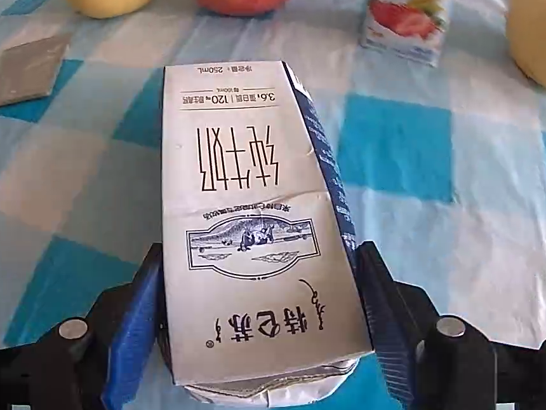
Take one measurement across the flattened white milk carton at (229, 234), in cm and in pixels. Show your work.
Actual span ≈ 5.4 cm
Endpoints: (161, 238), (353, 229)
Span in the image = √((353 - 161)² + (238 - 229)²) = 192 px
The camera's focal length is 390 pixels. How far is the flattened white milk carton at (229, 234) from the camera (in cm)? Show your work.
Depth = focal length × actual span / span in the image = 390 × 5.4 / 192 = 11.0 cm
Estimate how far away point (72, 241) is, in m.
0.150
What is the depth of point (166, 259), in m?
0.101
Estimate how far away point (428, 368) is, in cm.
6.4
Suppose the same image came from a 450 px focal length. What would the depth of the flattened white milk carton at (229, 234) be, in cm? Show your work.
Depth = focal length × actual span / span in the image = 450 × 5.4 / 192 = 12.7 cm
